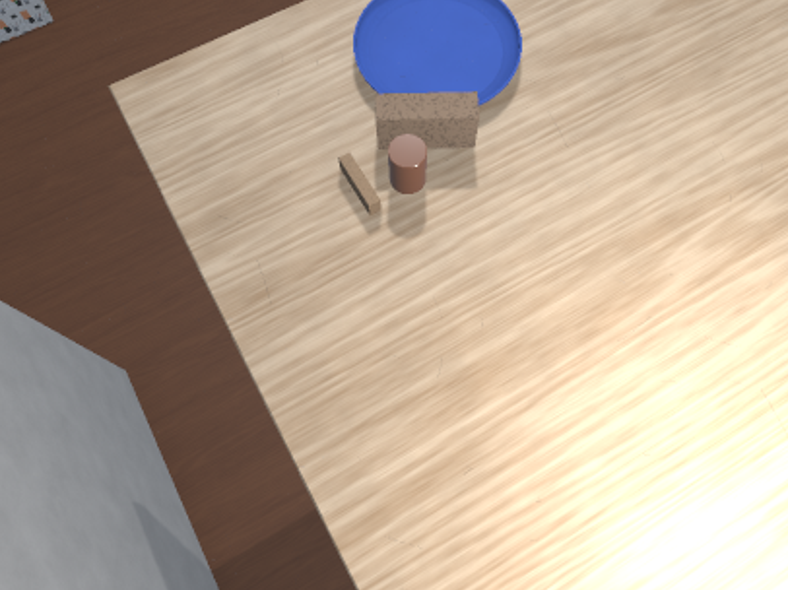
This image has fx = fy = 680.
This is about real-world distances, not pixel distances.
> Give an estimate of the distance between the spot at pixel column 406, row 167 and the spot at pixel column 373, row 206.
about 58 mm
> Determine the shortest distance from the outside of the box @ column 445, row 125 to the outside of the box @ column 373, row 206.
about 34 mm
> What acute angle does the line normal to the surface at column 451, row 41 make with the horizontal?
about 90 deg
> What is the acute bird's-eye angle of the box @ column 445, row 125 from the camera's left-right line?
about 1 deg
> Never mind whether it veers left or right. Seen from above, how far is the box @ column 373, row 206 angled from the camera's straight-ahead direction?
about 26 deg
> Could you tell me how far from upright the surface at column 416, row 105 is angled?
about 90 deg
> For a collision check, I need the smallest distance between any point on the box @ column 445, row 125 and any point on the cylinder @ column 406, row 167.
about 16 mm
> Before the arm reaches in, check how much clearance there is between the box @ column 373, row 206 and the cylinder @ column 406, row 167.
about 24 mm
